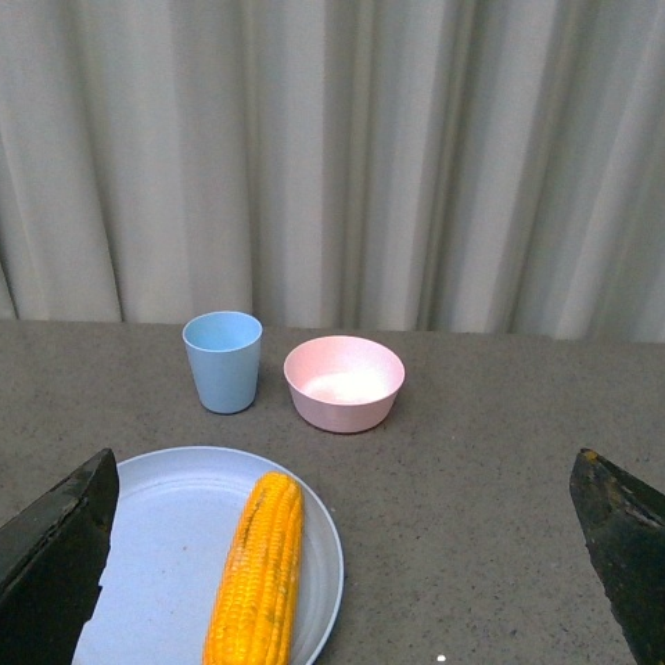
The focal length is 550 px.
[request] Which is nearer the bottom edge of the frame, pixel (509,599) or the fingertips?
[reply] Pixel (509,599)
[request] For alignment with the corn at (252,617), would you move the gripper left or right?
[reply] Left
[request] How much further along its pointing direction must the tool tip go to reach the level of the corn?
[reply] 11.7 cm
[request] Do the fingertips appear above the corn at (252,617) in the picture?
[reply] Yes
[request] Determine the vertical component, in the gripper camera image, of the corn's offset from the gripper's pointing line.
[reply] Down by 22.7 cm
